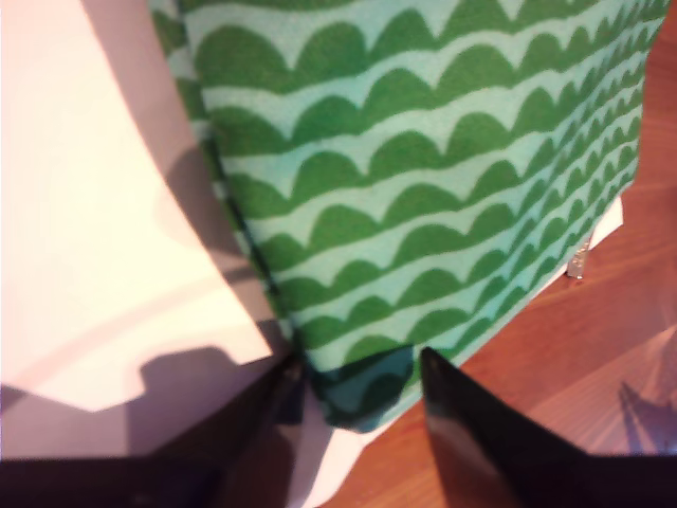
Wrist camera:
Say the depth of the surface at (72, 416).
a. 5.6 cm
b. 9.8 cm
b
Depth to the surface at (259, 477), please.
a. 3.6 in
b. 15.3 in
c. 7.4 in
a
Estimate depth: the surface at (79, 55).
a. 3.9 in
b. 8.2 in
a
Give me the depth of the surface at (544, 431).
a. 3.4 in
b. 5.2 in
a
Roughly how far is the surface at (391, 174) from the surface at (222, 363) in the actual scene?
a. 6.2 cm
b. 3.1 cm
a
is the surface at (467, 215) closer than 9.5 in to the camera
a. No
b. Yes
b
